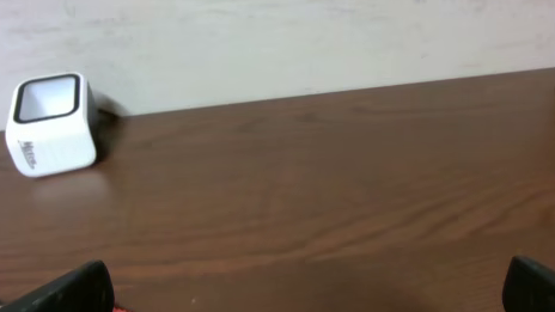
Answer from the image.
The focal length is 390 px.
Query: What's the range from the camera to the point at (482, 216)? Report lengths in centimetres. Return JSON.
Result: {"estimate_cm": 32.3}
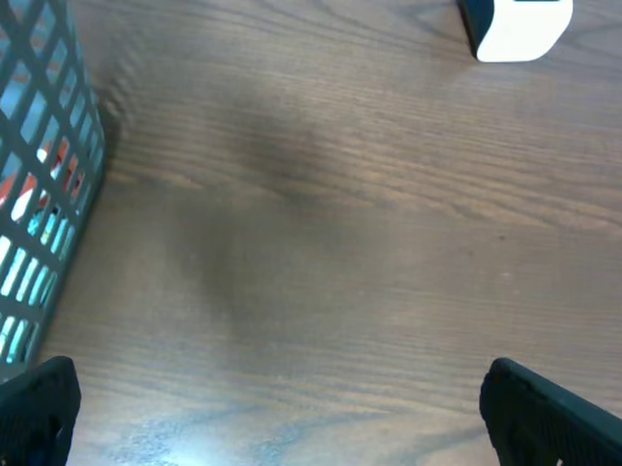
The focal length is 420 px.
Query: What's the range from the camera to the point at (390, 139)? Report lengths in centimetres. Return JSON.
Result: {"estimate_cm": 42.8}
